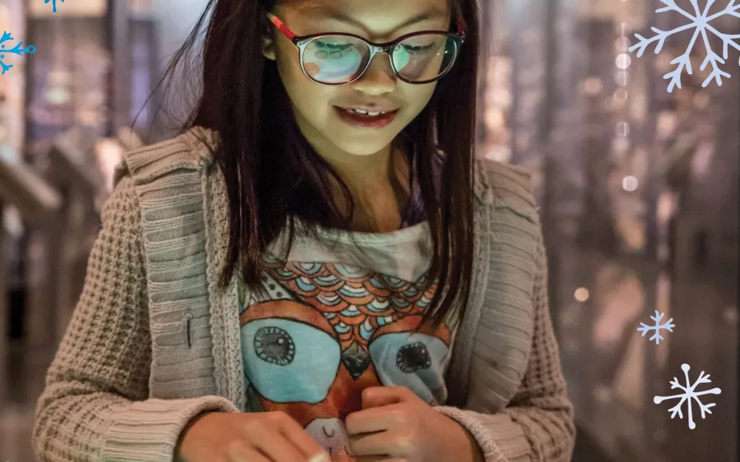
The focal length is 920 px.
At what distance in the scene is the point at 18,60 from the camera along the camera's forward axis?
1221 millimetres

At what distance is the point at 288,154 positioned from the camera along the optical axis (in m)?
0.84

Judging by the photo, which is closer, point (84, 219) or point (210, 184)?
point (210, 184)

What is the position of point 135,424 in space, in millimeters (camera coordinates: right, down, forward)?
(-196, 162, 765)

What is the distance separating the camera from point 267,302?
83cm

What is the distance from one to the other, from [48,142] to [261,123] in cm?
76

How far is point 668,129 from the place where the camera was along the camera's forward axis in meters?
1.26

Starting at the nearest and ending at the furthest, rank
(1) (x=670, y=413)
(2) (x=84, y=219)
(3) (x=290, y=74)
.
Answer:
(3) (x=290, y=74) → (1) (x=670, y=413) → (2) (x=84, y=219)

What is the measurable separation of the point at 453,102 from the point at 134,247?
32cm

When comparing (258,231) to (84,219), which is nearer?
(258,231)

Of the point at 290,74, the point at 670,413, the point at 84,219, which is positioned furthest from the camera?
the point at 84,219

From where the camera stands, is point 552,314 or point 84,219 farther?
point 84,219

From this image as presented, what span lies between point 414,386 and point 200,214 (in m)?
0.26

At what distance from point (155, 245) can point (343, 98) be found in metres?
0.21

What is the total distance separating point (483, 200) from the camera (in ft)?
2.97

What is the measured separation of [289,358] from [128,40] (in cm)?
58

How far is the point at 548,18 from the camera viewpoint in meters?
1.32

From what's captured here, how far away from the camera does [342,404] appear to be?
0.84m

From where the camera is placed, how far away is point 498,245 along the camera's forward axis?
906mm

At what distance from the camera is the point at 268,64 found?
0.83 m

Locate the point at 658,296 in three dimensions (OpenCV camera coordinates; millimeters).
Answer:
(396, 90, 1284)

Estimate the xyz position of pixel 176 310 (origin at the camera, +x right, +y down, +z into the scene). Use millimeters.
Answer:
(-170, 70, 802)

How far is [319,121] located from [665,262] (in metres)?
0.70
